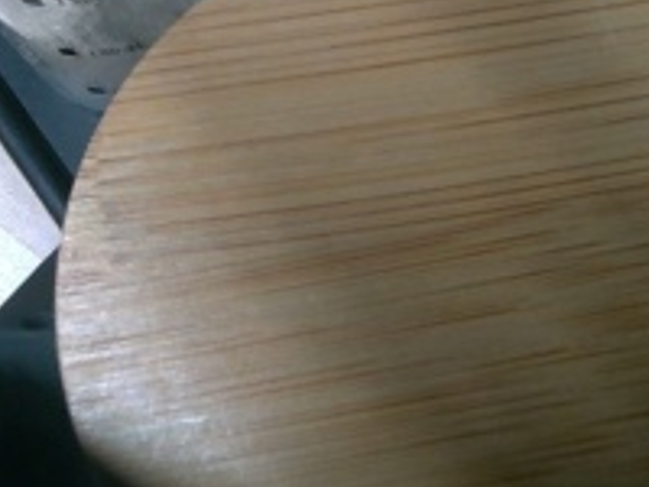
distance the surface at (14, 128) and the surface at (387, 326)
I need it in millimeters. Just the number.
149
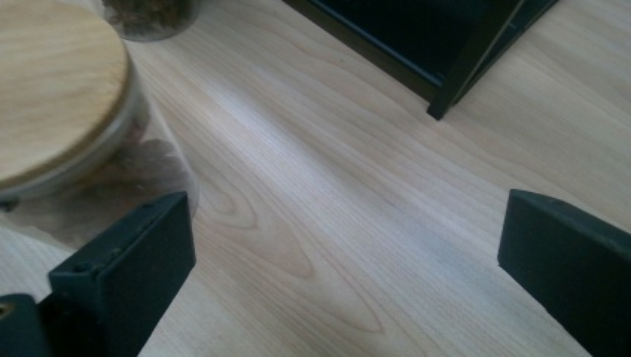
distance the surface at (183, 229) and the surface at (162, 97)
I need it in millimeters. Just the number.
141
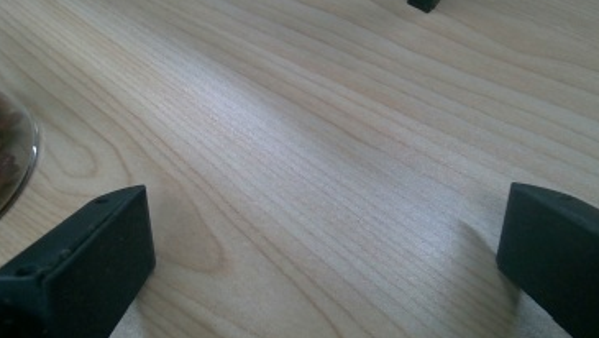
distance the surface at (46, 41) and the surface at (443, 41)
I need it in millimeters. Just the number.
149
